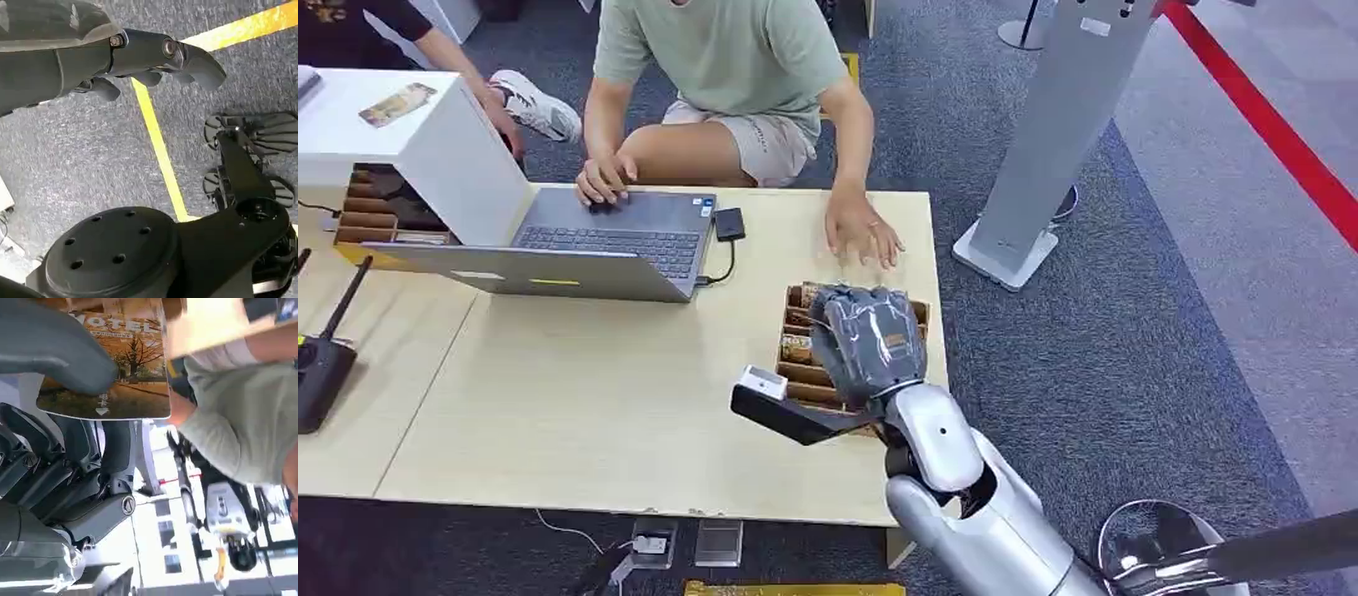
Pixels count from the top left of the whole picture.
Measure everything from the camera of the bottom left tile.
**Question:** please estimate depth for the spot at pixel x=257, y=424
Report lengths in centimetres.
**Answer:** It's 72.9 cm away.

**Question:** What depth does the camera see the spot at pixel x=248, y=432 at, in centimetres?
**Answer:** Maybe 72.9 cm.

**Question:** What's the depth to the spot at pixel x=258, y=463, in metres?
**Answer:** Its depth is about 0.728 m.

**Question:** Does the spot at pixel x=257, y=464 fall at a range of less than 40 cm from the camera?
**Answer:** no

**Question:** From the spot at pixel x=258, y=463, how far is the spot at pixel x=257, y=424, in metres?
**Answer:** ~0.104 m

